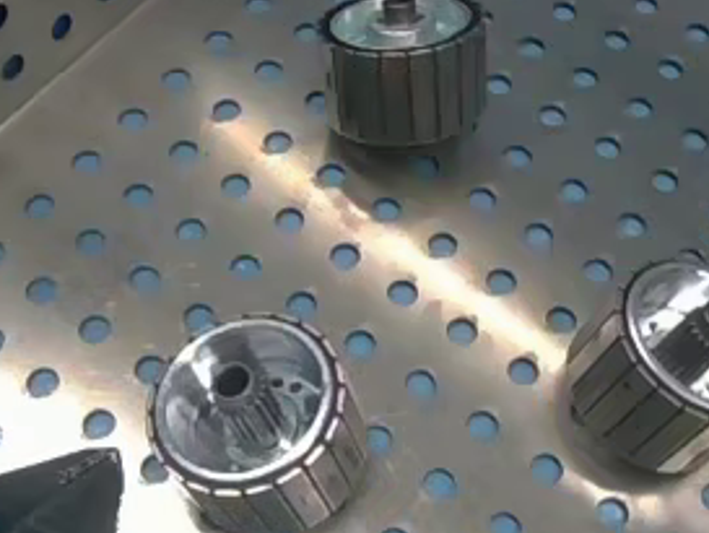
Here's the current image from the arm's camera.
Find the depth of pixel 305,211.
24.4 centimeters
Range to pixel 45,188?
24.2 centimeters
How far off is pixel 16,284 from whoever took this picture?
22.9 centimeters
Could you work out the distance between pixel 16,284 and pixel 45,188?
2.6 centimeters
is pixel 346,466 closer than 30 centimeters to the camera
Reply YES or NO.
YES
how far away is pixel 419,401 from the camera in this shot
22.1 centimeters
